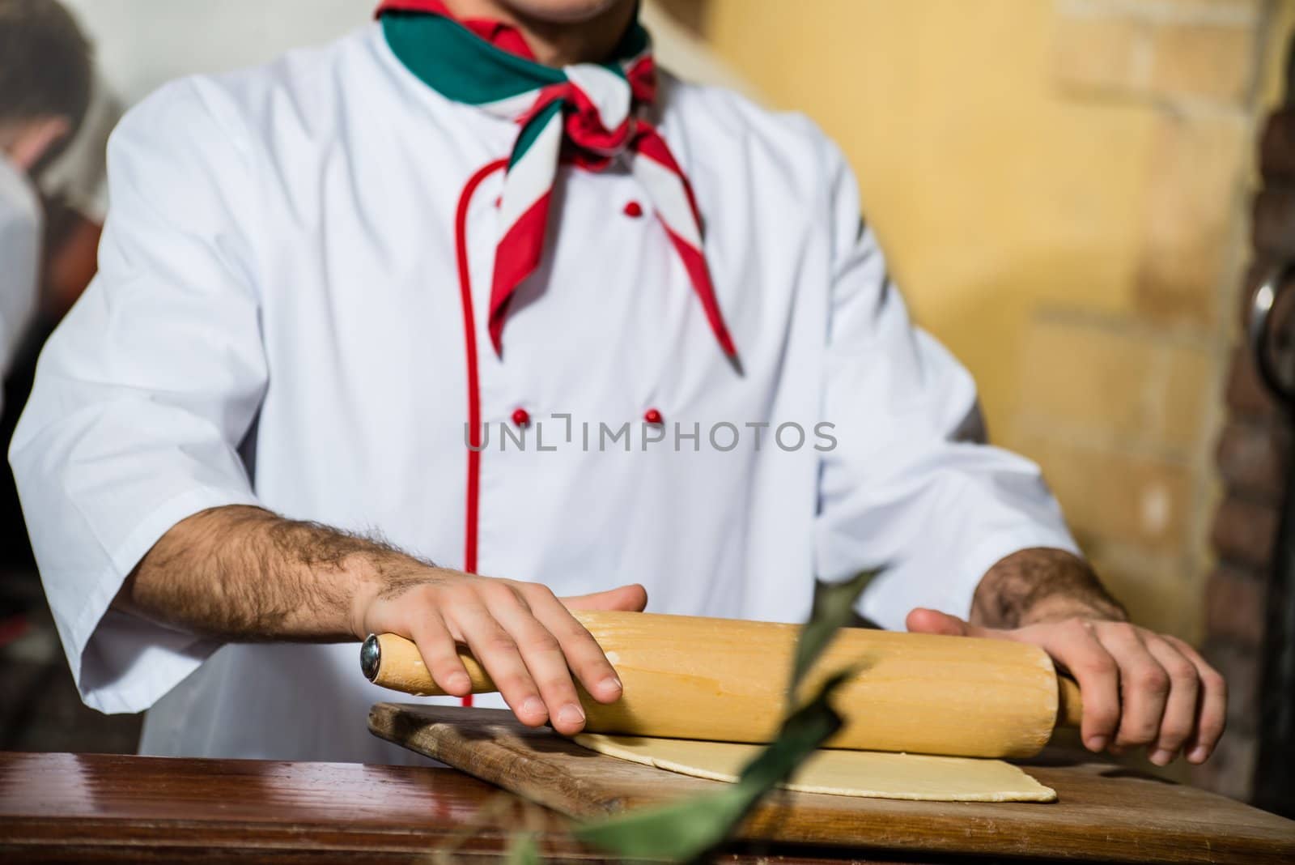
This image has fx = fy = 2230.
**Question:** Which one is farther, camera-wise: the rolled dough located at (835, 768) or the white chef jacket located at (368, 382)?
**Answer:** white chef jacket

**Question:** please estimate depth for the rolling pin located at (759, 674)
In m, please. Digits only.
**Answer:** 1.159

**Question:** Work out how long the rolled dough located at (835, 768) is. In m, please. Digits only.
**Answer:** 0.246

**Question:** Next: overall length of the rolling pin located at (759, 674). In m, please. Digits only.
**Answer:** 0.382

**Question:** Quick check: how far is the white chef jacket located at (368, 382) from the rolled dough located at (835, 768) in m? Digits only.
**Answer:** 0.467

**Question:** Would you mind estimating how wide the rolling pin located at (759, 674) is in m? Digits only.
**Answer:** 0.062

